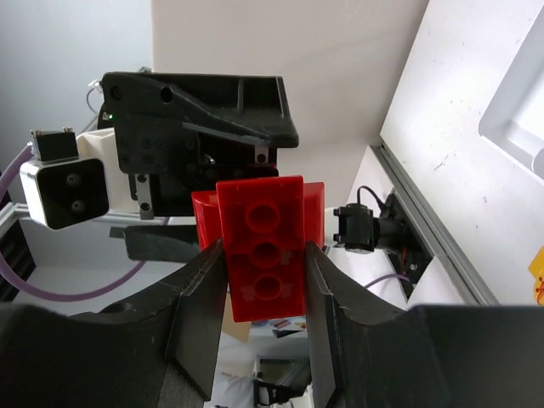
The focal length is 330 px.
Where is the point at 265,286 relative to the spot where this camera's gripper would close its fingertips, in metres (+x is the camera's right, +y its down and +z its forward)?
(0.000, 0.016, -0.010)

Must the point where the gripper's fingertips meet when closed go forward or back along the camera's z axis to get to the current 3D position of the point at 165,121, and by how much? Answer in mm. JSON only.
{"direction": "forward", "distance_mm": 49}

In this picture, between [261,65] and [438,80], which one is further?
[261,65]

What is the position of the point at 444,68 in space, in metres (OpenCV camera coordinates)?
(0.294, -0.238, 0.589)

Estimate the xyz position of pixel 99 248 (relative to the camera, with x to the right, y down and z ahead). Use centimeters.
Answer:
(-166.2, 43.3, 305.0)

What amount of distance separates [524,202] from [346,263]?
58.9 centimetres

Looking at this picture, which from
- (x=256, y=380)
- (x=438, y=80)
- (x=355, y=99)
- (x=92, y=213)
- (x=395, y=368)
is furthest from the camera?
(x=256, y=380)

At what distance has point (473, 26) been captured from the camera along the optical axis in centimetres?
52.2

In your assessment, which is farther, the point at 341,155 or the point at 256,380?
the point at 256,380

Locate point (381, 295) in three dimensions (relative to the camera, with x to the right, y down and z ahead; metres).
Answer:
(0.223, 0.206, 0.731)

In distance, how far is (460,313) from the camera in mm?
34

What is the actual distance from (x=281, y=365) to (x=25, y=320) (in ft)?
10.989

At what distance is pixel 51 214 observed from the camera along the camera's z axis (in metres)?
0.203

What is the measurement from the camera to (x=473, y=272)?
1.550 ft

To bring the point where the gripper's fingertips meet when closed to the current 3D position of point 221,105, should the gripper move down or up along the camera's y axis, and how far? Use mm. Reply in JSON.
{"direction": "up", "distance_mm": 75}

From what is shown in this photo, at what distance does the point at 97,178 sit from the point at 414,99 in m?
0.638

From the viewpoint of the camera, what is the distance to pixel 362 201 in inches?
34.18

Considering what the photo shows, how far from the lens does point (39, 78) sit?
2017mm

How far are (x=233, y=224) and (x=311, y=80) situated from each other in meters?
0.697

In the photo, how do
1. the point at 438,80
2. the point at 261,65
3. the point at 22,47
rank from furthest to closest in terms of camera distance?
the point at 22,47, the point at 261,65, the point at 438,80

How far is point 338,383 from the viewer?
0.065 meters

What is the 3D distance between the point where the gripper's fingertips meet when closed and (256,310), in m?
0.029

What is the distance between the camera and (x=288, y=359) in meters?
3.119

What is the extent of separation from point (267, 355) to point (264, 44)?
2944mm

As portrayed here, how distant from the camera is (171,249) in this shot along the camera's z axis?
0.691 ft

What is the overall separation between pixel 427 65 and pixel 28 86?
7.750ft

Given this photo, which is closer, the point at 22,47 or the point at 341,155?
the point at 341,155
